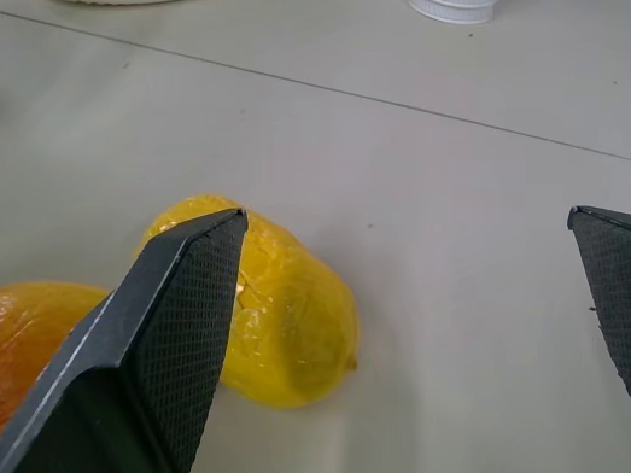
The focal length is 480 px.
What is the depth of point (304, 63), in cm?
30.1
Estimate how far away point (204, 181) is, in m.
0.208
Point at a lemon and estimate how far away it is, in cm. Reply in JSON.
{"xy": [293, 337], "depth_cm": 12.8}
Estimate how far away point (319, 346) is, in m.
0.131
